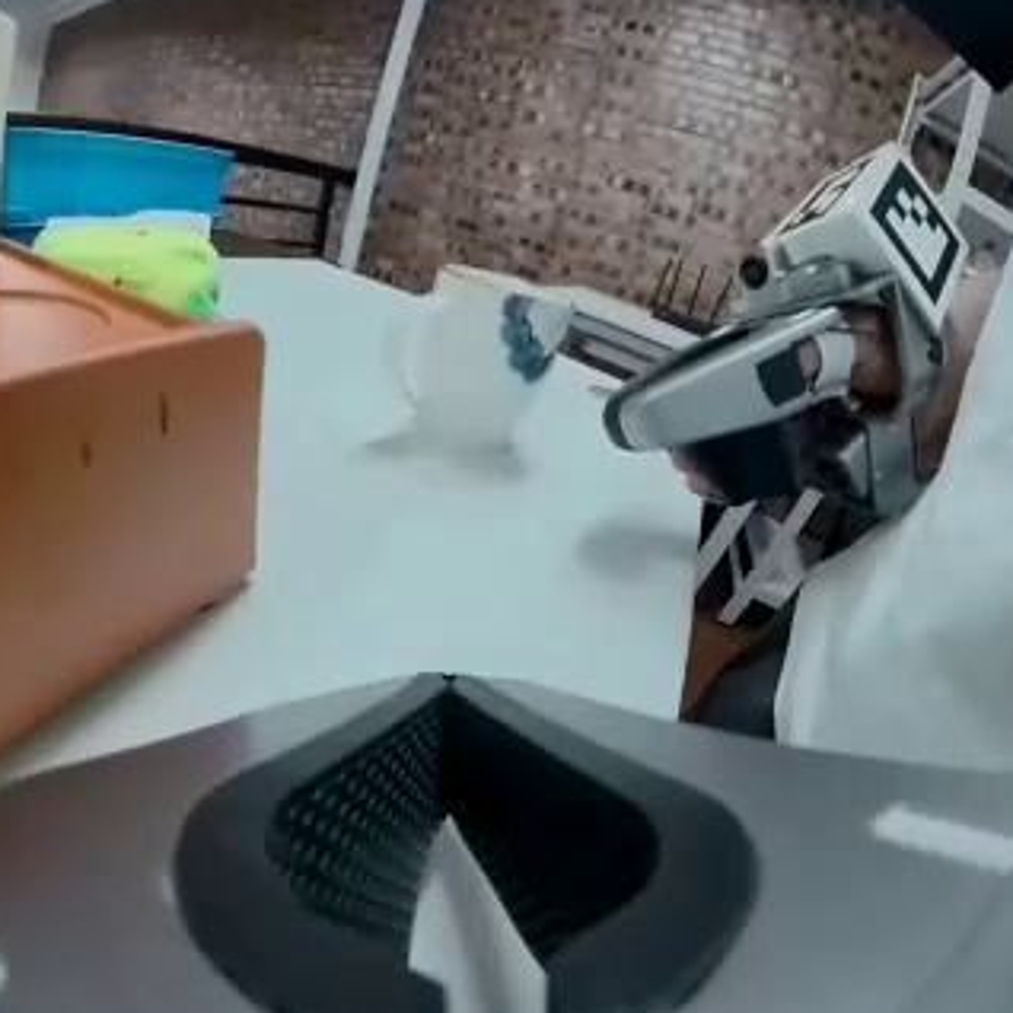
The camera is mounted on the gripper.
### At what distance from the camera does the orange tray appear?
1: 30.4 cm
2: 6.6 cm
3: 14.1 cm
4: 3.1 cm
2

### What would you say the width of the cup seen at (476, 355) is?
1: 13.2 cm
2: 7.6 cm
2

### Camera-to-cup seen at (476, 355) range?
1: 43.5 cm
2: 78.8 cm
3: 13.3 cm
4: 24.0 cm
4

